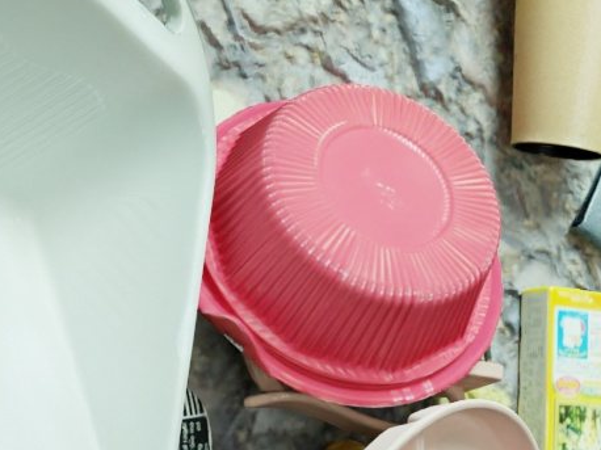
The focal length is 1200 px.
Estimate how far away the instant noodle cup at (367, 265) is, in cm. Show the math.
Edge pixels: (353, 84), (355, 408)
Actual size ≈ 17.0 cm
Size in the image = sqrt((355 - 353)^2 + (408 - 84)^2) = 324 px
Depth = focal length * actual size / size in the image = 1200 * 17.0 / 324 = 63.0 cm
